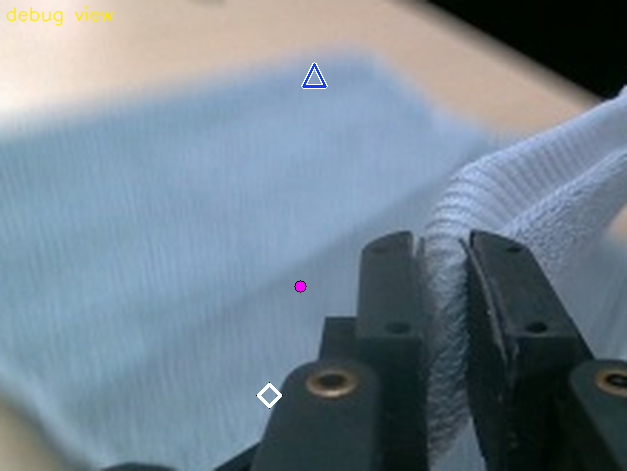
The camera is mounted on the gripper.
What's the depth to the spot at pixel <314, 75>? around 50.7 centimeters
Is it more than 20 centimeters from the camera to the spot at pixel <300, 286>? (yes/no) yes
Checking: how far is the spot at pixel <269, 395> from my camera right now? around 25.4 centimeters
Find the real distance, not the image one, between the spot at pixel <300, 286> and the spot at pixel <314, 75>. around 25.2 centimeters
